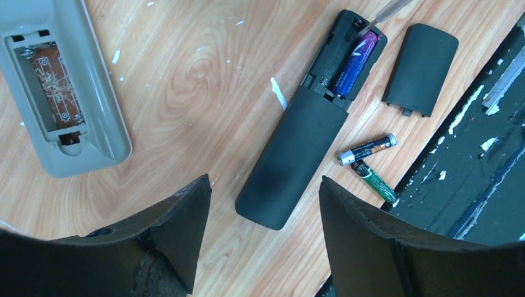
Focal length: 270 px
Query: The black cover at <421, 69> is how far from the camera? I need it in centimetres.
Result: 18.1 cm.
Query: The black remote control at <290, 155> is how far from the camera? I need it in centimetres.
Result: 17.6 cm.
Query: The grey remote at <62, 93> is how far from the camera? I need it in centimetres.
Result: 15.3 cm.
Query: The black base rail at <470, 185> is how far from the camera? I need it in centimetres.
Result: 21.2 cm.
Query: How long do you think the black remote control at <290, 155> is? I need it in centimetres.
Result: 14.8 cm.
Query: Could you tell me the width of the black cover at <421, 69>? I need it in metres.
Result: 0.038 m.
